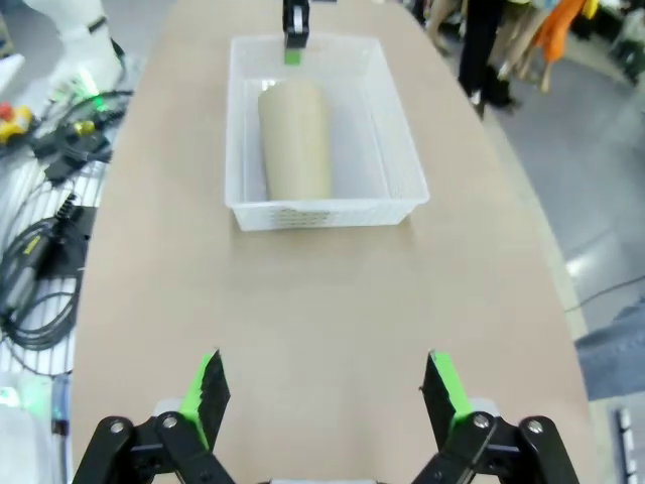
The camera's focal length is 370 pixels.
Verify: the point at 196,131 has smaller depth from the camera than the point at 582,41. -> yes
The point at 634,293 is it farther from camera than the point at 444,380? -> yes
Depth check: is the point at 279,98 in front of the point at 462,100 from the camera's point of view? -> yes
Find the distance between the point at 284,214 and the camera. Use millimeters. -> 377
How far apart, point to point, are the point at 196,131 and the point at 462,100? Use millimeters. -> 457
